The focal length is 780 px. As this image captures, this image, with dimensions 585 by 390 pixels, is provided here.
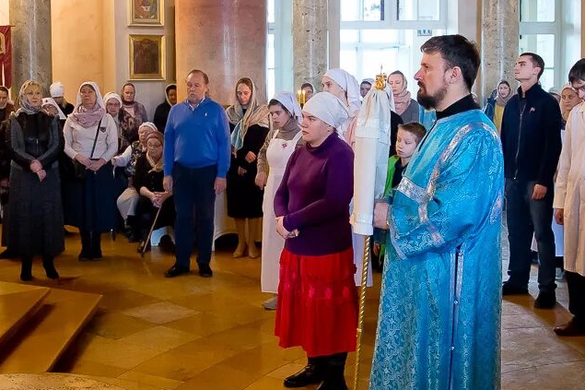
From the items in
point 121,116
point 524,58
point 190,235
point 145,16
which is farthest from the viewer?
point 145,16

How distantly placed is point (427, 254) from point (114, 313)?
12.1 ft

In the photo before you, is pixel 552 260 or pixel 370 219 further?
pixel 552 260

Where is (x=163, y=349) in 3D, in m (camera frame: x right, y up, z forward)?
(-0.86, -1.03, 5.31)

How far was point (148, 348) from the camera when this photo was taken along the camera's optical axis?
5.35 meters

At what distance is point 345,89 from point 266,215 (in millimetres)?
1137

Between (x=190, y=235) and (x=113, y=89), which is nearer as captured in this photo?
(x=190, y=235)

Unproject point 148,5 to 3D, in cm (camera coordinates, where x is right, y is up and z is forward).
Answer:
(-232, 306, 1240)

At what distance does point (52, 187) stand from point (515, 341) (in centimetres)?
402

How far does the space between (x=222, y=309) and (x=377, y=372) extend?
3.17m

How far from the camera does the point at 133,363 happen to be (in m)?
5.05

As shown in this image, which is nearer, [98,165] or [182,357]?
[182,357]

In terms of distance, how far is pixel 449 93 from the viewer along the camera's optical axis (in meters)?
3.07

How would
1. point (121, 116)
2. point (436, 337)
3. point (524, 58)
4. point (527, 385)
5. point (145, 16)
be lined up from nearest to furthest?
point (436, 337)
point (527, 385)
point (524, 58)
point (121, 116)
point (145, 16)

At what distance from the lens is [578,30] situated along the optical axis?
1445cm

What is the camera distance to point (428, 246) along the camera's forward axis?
3003 millimetres

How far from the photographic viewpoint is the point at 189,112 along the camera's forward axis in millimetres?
7211

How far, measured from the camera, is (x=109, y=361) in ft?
16.7

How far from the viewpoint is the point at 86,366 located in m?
5.05

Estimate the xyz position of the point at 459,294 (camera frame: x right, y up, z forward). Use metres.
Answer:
(0.63, -0.37, 3.04)

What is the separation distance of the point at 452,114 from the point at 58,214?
4710 millimetres

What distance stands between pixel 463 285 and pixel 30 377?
98.3 inches

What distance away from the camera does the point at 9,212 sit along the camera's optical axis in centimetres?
692
